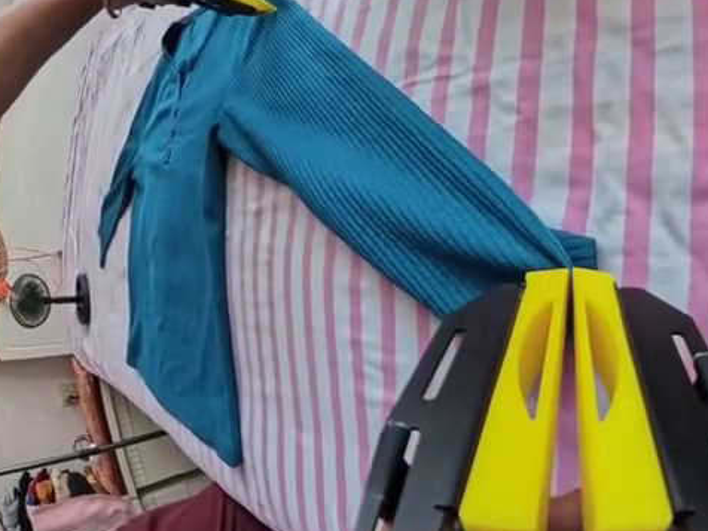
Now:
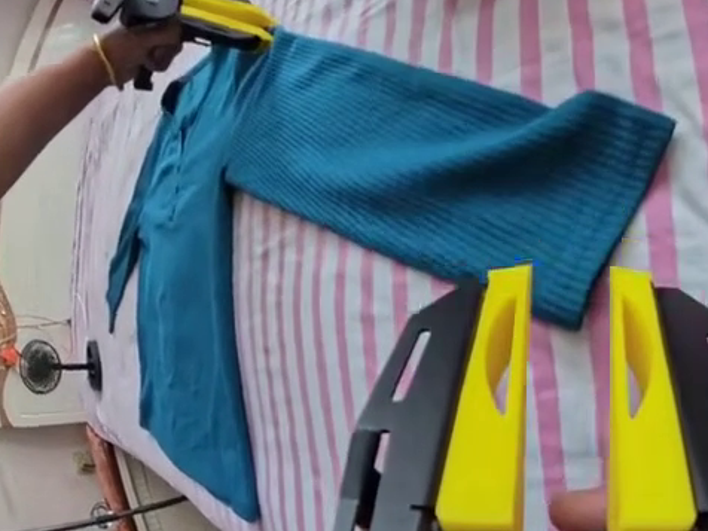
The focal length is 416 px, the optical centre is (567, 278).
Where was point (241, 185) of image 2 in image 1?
[233, 149]
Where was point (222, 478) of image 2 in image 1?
[207, 421]
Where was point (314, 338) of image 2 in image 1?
[302, 300]
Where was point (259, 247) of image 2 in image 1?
[253, 204]
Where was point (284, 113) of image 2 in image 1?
[280, 80]
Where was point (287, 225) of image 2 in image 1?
[280, 188]
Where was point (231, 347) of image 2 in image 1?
[221, 297]
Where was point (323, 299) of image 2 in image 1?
[313, 264]
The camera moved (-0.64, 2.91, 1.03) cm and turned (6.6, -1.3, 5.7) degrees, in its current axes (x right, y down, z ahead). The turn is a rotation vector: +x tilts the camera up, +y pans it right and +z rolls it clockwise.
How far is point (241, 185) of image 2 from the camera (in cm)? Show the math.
Match in image 1: (233, 149)
Lens distortion: too large to triangulate
Estimated depth: about 35.6 cm
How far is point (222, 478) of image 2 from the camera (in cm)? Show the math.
Match in image 1: (207, 421)
Lens distortion: too large to triangulate
Estimated depth: about 38.1 cm
